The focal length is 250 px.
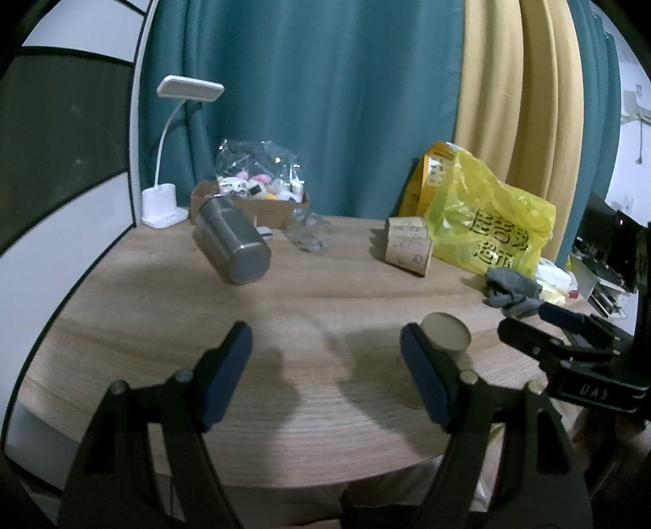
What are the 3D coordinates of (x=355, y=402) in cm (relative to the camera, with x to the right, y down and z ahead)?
(3.0, 13.2, 21.2)

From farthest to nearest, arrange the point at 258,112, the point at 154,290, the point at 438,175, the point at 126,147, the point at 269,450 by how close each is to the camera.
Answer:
1. the point at 438,175
2. the point at 258,112
3. the point at 126,147
4. the point at 154,290
5. the point at 269,450

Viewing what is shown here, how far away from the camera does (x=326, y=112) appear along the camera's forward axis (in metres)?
0.519

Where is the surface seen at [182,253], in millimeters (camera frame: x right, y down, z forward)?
(-244, -18, 383)

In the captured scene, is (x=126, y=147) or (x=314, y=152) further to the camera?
(x=314, y=152)

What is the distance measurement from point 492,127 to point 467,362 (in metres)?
0.687

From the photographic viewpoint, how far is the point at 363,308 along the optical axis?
13.44 inches

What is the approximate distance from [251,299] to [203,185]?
35.8 cm

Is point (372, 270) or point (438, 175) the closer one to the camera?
point (372, 270)

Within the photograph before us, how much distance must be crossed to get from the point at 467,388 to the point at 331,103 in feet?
2.009

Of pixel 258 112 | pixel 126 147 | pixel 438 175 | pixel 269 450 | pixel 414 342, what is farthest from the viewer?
pixel 438 175

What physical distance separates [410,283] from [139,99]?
2.314 feet

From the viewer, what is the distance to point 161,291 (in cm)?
29.3

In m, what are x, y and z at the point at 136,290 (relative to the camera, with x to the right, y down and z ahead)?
(-0.266, 0.037, 0.280)

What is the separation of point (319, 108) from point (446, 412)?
1.998 ft

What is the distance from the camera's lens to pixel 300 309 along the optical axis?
0.320m

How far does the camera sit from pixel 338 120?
536 mm

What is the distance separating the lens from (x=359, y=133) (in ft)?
1.820

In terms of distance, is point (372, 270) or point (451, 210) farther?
point (451, 210)

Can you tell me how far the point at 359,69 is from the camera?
18.11 inches

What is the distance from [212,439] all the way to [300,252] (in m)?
0.345

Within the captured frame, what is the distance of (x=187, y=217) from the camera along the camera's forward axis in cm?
50.9

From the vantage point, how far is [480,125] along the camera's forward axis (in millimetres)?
552
